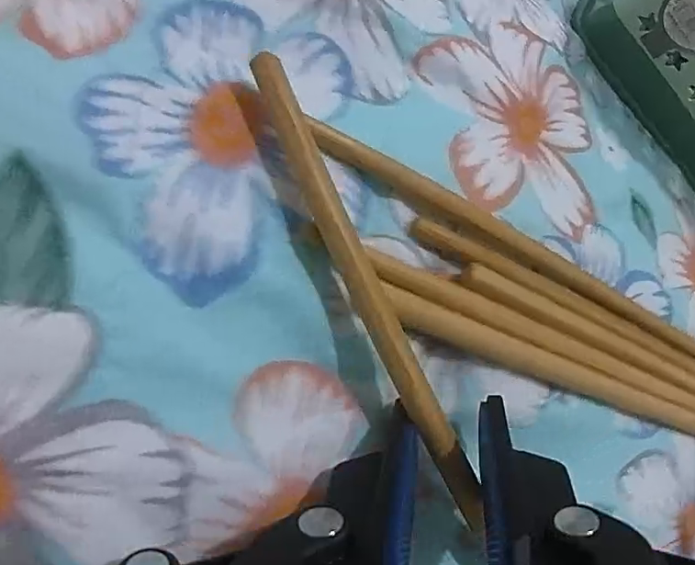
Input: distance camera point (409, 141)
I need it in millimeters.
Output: The distance from the camera to point (409, 141) is 141 mm.
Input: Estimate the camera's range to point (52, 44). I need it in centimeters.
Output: The depth of point (52, 44) is 10.1 cm.
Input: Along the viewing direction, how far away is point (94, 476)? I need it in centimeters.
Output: Point (94, 476) lies at roughly 8.7 cm from the camera.
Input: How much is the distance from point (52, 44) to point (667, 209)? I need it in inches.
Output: Straight-line distance, point (52, 44) to point (667, 209): 8.3 in.
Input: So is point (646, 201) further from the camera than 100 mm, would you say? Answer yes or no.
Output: Yes.
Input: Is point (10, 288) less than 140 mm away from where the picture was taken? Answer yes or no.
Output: Yes.
